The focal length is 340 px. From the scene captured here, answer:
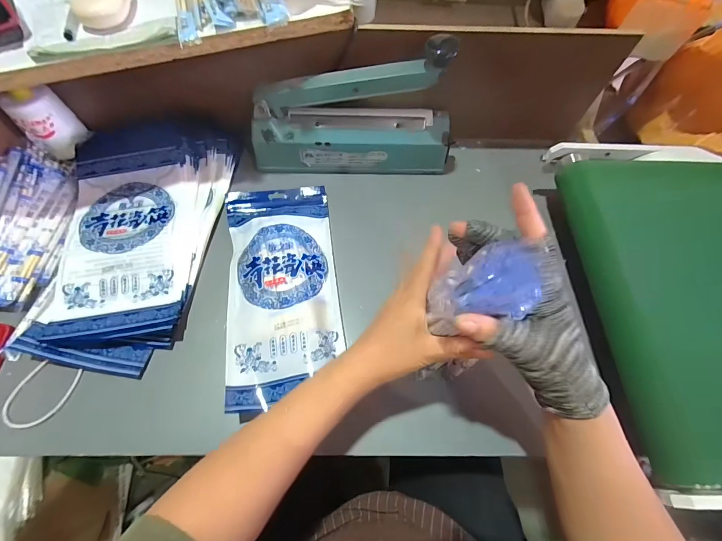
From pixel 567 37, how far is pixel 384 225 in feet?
1.273

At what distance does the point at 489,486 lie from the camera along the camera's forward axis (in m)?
0.457

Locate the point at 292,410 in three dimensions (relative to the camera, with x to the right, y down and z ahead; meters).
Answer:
(-0.058, 0.119, 0.287)

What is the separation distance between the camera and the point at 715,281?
510mm

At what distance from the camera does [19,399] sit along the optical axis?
39.7 cm

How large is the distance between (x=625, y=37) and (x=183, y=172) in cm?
65.4

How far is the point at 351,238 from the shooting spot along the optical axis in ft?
1.918

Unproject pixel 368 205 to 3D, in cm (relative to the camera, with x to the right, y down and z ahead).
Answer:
(1.3, -11.4, 58.7)

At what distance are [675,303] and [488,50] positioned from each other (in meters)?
0.531

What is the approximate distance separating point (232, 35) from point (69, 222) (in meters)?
0.355

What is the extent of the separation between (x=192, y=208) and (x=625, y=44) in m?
0.648

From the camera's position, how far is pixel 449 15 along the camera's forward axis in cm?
52.5

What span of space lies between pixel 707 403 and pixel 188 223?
836 mm

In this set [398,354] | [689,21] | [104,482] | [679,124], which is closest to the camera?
[398,354]

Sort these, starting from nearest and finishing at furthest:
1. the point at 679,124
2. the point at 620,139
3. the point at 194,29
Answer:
the point at 194,29 < the point at 679,124 < the point at 620,139

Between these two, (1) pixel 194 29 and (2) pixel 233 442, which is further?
(1) pixel 194 29

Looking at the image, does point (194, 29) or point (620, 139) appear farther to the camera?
point (620, 139)

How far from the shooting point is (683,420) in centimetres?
55.5

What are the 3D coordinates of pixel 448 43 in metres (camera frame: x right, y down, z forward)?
(0.109, -0.282, 0.419)

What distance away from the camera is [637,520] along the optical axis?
25.2 cm

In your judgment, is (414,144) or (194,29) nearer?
(194,29)

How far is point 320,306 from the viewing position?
428 mm

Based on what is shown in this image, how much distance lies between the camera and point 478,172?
56.0cm
